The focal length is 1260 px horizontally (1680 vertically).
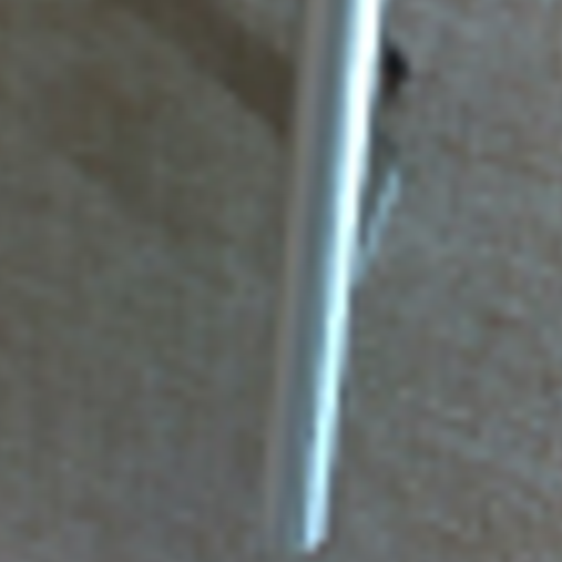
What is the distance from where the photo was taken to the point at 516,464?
0.754 ft

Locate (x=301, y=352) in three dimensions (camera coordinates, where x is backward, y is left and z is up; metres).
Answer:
(-0.192, -0.003, -0.008)

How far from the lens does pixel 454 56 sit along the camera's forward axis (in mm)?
199

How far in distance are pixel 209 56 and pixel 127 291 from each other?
0.045 m

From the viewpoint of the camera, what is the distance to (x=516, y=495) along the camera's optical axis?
233 mm

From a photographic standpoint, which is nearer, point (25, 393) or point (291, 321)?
point (291, 321)

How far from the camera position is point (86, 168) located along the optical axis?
9.11 inches

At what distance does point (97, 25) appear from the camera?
21.7cm

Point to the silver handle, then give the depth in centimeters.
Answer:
[352, 56], 16.9 centimeters

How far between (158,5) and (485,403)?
0.253 ft

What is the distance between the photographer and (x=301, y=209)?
7.17 inches

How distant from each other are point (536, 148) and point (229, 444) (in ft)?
0.262

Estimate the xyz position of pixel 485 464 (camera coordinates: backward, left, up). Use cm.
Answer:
(-23.2, -3.6, -2.5)

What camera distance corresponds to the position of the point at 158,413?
252 millimetres

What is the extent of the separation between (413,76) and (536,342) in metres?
0.041

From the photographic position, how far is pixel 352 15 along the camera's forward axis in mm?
166
